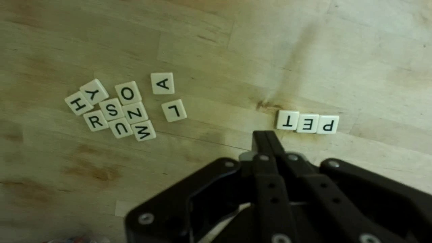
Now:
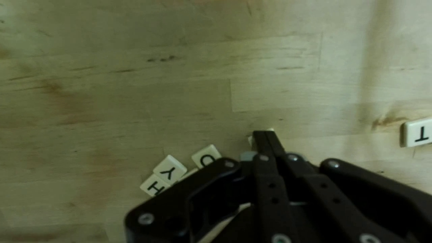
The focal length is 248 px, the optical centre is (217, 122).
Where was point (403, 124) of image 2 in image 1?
[278, 110]
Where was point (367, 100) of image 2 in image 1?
[257, 83]
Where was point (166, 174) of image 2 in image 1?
[90, 94]
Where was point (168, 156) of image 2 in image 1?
[96, 80]
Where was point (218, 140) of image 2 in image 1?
[140, 79]
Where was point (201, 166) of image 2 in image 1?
[122, 99]
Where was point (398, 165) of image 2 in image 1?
hidden
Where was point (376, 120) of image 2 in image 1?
[260, 102]
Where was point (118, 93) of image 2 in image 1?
[68, 11]
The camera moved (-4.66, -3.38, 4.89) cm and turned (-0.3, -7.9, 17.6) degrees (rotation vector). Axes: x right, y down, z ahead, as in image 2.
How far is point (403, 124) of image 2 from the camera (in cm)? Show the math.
Same point in image 1: (278, 110)
Lens distortion: small
Without the rotation = (278, 110) rotated by (0.3, 7.9, -17.6) degrees = (308, 84)
Parallax in x = 308 − 403 = -95 px
Pixels from centre = 308 − 217 = 91 px
Depth = (focal length × move right − pixels from centre × move ahead) ÷ parallax = (248 × (-4.66) − 91 × 4.89) ÷ (-95) = (-1155.68 − 444.99) ÷ (-95) = -1600.67 ÷ (-95) = 16.8 cm
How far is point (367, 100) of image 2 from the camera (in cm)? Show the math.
Same point in image 1: (257, 83)
Lens distortion: small
Without the rotation = (257, 83) rotated by (0.3, 7.9, -17.6) degrees = (278, 65)
Parallax in x = 278 − 367 = -89 px
Pixels from centre = 278 − 217 = 61 px
Depth = (focal length × move right − pixels from centre × move ahead) ÷ parallax = (248 × (-4.66) − 61 × 4.89) ÷ (-89) = (-1155.68 − 298.29) ÷ (-89) = -1453.97 ÷ (-89) = 16.3 cm
